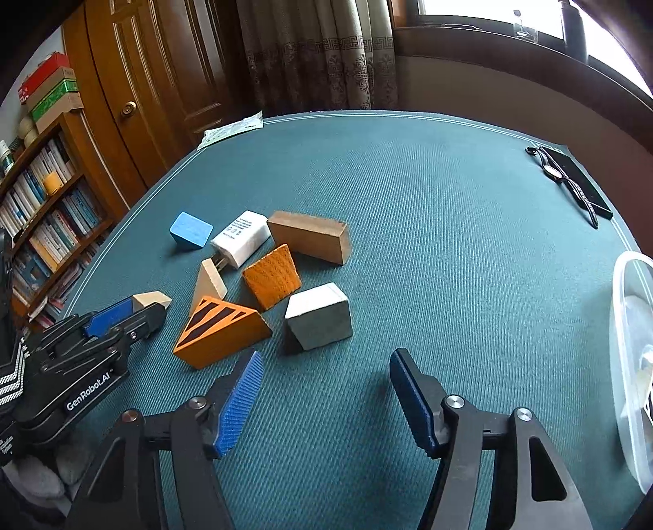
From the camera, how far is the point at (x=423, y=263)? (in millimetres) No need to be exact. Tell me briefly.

From the viewpoint of this photo, the point at (x=423, y=263) is 165 millimeters away.

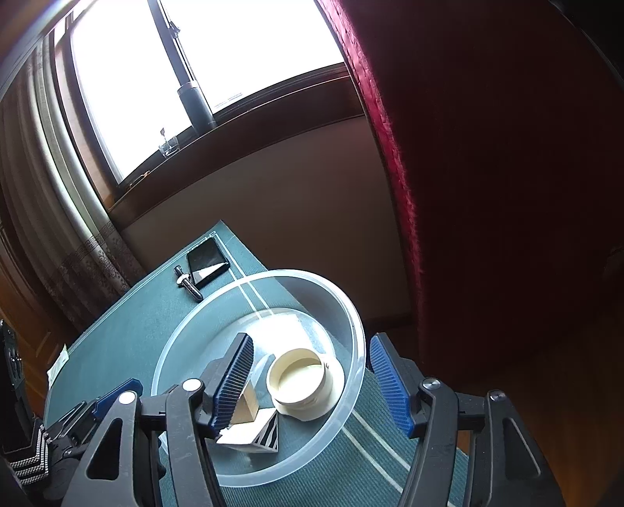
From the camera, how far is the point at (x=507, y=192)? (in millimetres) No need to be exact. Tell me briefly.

From the viewpoint of this photo, the point at (x=507, y=192) is 284 millimeters away.

